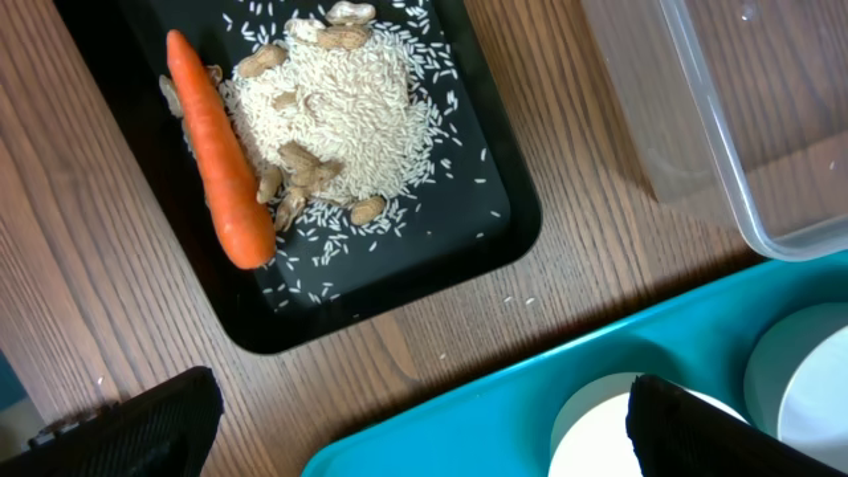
Would a sideways shift to the camera's right take the gripper toward or away from the carrot?
[A] toward [B] away from

B

Which image half, right or left, should the arm drop a lid in so it is on the other side from the carrot?
[A] left [B] right

B

